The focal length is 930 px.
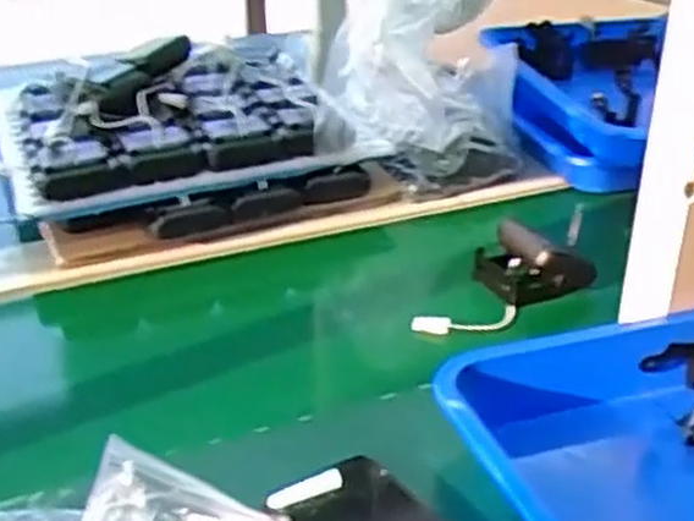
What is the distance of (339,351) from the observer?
3.142ft

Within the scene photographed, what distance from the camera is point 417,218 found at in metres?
0.955

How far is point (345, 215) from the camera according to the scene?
0.900 metres

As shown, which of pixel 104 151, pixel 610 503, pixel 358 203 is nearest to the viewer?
pixel 610 503

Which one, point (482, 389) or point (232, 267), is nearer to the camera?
point (482, 389)

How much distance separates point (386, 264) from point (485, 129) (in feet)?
0.557

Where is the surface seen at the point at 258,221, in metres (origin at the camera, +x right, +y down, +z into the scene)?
(-0.082, -0.036, 0.864)

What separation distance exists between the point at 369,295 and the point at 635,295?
1.162 ft

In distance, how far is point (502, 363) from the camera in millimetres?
596

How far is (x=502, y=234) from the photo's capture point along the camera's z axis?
2.529 feet

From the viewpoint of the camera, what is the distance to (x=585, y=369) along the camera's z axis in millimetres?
620

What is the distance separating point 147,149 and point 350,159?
0.185m

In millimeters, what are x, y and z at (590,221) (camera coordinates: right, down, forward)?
(239, -38, 923)

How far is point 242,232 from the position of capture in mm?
865

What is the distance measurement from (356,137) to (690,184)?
349mm

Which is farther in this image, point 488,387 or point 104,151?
point 104,151

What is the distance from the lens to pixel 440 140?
910mm

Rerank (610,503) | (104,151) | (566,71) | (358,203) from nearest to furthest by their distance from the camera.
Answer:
(610,503) < (104,151) < (358,203) < (566,71)

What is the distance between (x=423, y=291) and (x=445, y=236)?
0.063 m

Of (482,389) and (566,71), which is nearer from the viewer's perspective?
(482,389)

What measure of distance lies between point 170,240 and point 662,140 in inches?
16.17

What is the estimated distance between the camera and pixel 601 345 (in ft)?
2.053

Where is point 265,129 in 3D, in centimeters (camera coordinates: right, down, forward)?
(-7.3, -11.8, 83.9)
